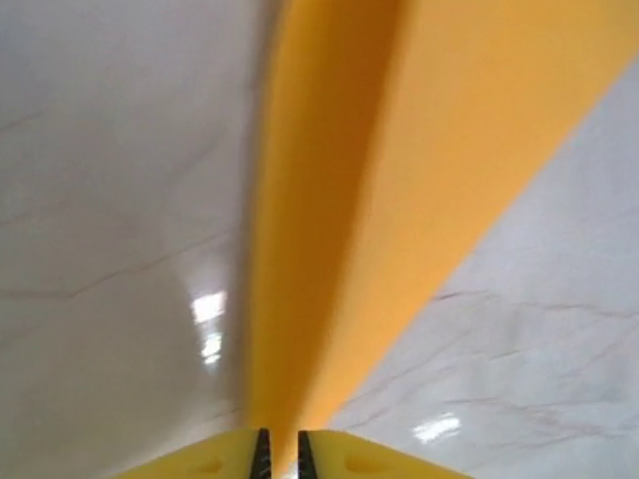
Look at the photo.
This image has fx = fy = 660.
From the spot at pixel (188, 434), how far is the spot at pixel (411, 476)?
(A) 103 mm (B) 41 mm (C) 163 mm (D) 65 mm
(B)
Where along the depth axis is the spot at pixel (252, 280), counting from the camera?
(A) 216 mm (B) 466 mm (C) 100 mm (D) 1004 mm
(C)
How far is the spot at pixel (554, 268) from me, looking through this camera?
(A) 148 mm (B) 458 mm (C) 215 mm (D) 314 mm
(A)
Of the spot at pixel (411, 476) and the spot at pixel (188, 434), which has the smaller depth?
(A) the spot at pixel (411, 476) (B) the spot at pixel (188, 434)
(A)
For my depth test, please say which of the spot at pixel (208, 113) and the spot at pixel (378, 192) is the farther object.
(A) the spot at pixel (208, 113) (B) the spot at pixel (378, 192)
(B)
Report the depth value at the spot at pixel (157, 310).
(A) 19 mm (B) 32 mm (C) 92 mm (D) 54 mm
(C)
